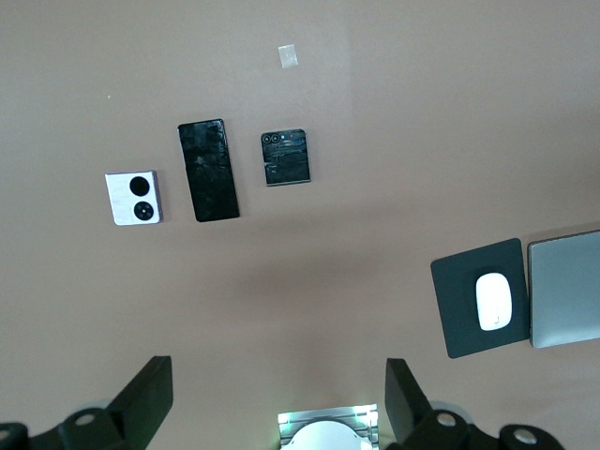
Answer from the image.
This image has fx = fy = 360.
Q1. What would a ruler say the black flip phone at (209, 172) is, lengthwise? Round it. Tell me briefly.
A1. It measures roughly 6 in.

Q2. What distance separates the black flip phone at (209, 172) from the camera? Round it. Tell me briefly.
A2. The black flip phone at (209, 172) sits about 23 in away.

Q3. Verify: width of the black flip phone at (209, 172) > 7 in? Answer yes or no.
A3. no

